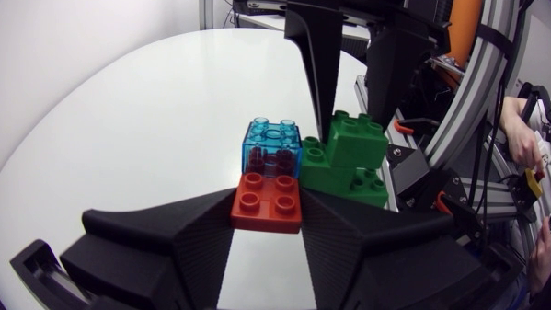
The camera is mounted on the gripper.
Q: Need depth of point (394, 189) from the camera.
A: Roughly 0.238 m
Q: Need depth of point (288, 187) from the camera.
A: Roughly 0.103 m
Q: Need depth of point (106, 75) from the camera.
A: Roughly 0.488 m
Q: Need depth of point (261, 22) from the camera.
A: Roughly 1.031 m
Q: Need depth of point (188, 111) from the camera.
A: Roughly 0.380 m
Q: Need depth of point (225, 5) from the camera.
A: Roughly 1.192 m
